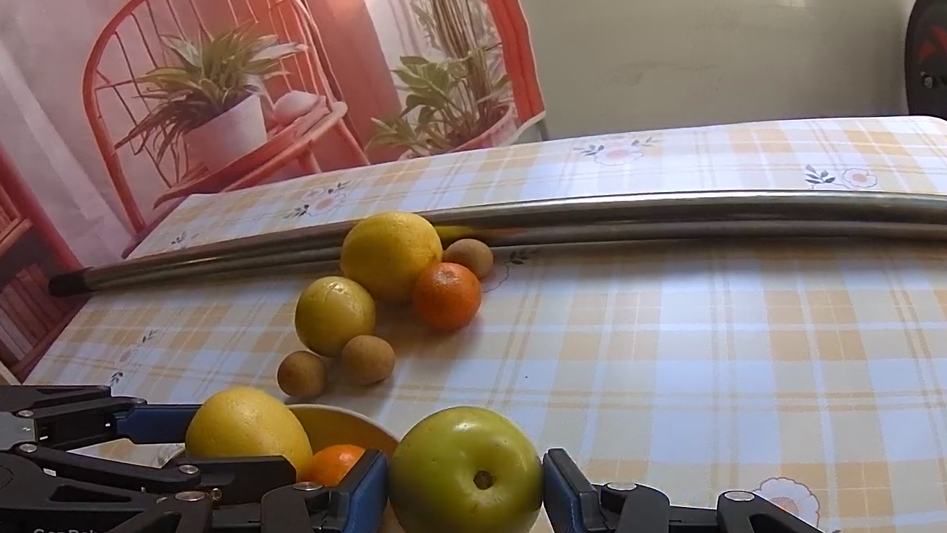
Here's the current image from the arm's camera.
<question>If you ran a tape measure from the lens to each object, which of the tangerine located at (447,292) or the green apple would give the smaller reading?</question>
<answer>the green apple</answer>
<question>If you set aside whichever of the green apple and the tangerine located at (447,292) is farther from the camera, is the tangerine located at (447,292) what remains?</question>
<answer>no</answer>
